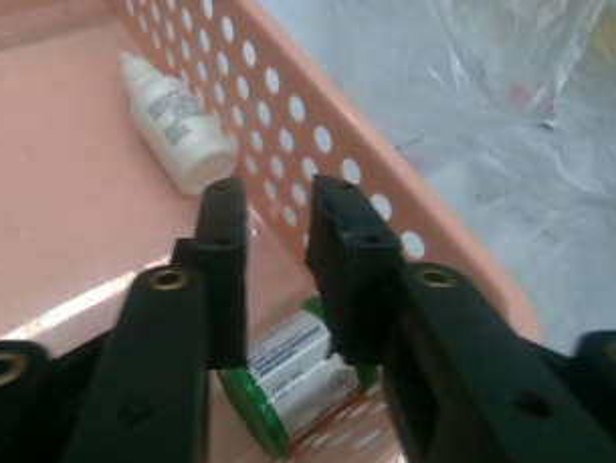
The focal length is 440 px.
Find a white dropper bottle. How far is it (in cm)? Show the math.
Position in the image: (174, 122)
Endpoints: (142, 137), (198, 98)
Apparent span = sqrt((198 - 142)^2 + (137 - 98)^2) = 68 px
Physical span ≈ 3.1 cm
Distance = focal length * physical span / apparent span = 440 * 3.1 / 68 = 20.1 cm
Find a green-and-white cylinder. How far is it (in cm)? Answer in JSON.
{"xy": [291, 375], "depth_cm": 13.8}
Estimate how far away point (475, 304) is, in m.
0.071
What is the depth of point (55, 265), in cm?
18.2
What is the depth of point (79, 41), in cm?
24.4
